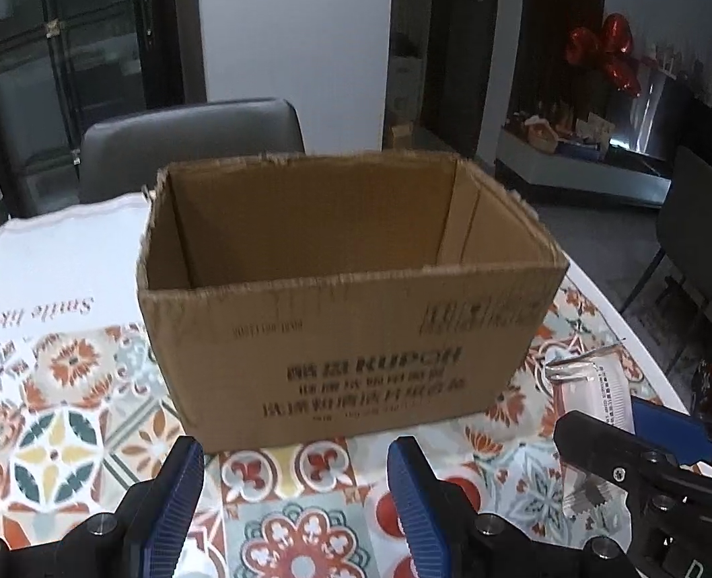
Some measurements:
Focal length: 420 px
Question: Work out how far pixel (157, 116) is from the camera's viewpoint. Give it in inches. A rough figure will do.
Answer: 23 inches

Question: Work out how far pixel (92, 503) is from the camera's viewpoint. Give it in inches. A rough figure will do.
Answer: 8 inches

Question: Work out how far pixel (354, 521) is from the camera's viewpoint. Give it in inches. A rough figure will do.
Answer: 9 inches

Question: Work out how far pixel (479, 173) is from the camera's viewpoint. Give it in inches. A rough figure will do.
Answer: 12 inches

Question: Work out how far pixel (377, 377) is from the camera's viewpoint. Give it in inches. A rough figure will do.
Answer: 9 inches

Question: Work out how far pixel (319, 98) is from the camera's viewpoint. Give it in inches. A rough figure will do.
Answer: 50 inches

